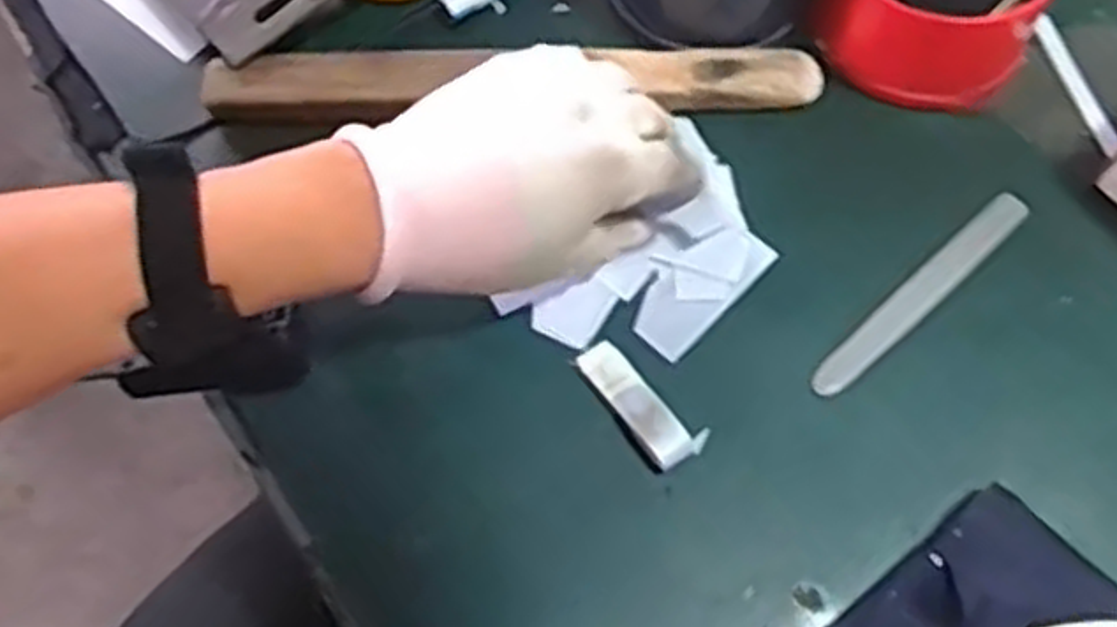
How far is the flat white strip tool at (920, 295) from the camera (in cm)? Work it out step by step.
Edges: (816, 393), (1019, 199)
Physical size parallel to the image plane ≈ 12.1 cm
Size in the image = √((1019 - 816)² + (393 - 199)²) = 281 px
Focal length ≈ 1170 px
Distance from the camera = focal length × physical size / size in the image = 1170 × 12.1 / 281 = 50.4 cm
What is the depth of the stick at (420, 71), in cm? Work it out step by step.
Edges: (201, 87), (823, 83)
Physical size parallel to the image plane ≈ 28.8 cm
Size in the image = √((823 - 201)² + (87 - 83)²) = 622 px
Distance from the camera = focal length × physical size / size in the image = 1170 × 28.8 / 622 = 54.2 cm
